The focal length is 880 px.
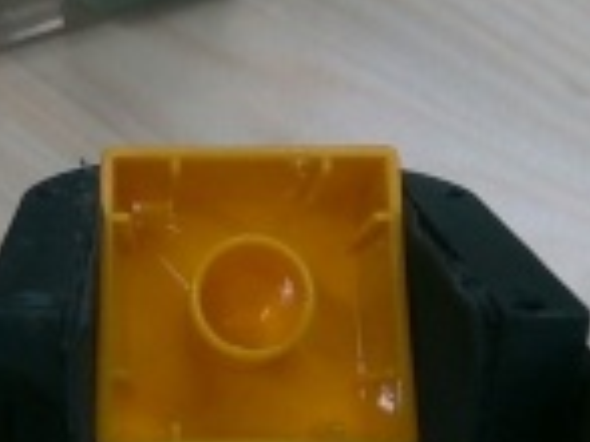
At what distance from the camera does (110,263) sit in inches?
3.54

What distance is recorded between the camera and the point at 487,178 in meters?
0.207

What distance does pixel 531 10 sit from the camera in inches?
8.88

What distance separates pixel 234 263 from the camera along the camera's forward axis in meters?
0.092

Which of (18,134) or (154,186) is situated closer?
(154,186)

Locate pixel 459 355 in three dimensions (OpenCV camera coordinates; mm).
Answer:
(14, 12, 81)

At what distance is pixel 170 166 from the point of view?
3.66 inches

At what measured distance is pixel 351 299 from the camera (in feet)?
0.315

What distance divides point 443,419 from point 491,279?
14 mm

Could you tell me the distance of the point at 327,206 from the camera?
9.9 centimetres

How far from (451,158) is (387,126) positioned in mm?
16

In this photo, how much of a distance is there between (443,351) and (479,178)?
0.417 ft

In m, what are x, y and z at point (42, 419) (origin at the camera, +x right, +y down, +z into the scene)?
(-0.022, 0.017, 0.073)

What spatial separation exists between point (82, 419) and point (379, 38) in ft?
0.519

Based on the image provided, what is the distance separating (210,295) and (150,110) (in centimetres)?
11.6

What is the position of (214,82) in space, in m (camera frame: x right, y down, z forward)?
(-0.019, -0.033, 0.205)

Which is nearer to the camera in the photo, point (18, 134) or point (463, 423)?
point (463, 423)

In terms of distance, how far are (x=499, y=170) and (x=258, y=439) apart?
0.442ft

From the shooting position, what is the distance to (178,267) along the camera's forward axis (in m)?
0.094

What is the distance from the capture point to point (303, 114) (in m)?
0.205

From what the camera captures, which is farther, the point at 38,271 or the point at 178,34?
the point at 178,34
